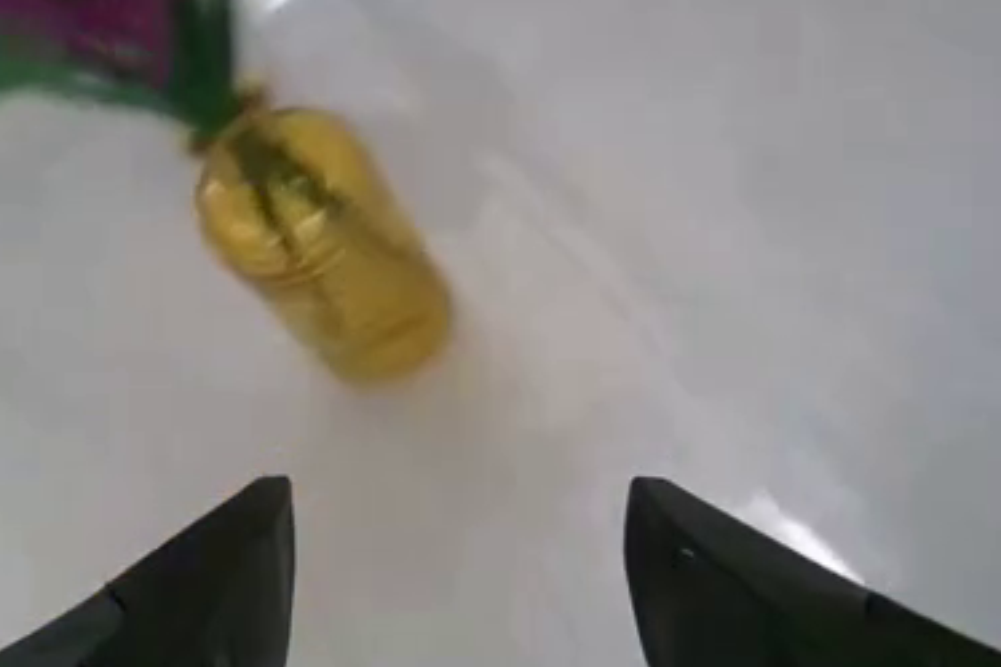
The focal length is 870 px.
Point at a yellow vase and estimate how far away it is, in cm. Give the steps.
Position in the image: (317, 234)
Endpoints: (265, 298), (384, 178)
Size in pixels = √((384 − 265)² + (298 − 178)²) = 169 px
Physical size ≈ 5.5 cm
Distance = focal length × physical size / size in pixels = 870 × 5.5 / 169 = 28.3 cm
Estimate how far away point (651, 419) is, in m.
0.29
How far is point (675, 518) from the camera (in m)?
0.09
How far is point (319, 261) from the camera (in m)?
0.28
